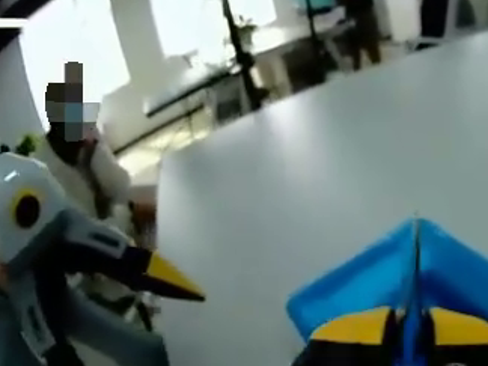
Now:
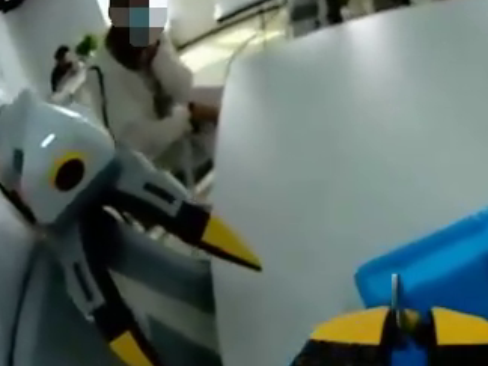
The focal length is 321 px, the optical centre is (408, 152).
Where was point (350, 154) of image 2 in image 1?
[278, 217]
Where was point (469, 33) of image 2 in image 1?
[377, 97]
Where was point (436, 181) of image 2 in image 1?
[358, 225]
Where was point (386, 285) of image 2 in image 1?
[319, 309]
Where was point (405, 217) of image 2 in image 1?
[334, 260]
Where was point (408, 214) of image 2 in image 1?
[337, 257]
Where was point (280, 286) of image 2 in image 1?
[229, 341]
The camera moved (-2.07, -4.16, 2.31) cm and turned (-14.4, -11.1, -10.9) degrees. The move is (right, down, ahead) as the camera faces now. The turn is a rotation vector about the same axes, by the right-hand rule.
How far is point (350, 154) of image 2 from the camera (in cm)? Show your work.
Match in image 1: (278, 217)
Lens distortion: too large to triangulate
Depth by eye ≈ 35.8 cm
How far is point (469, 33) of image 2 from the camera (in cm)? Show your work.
Match in image 1: (377, 97)
Lens distortion: too large to triangulate
Depth by eye ≈ 56.6 cm
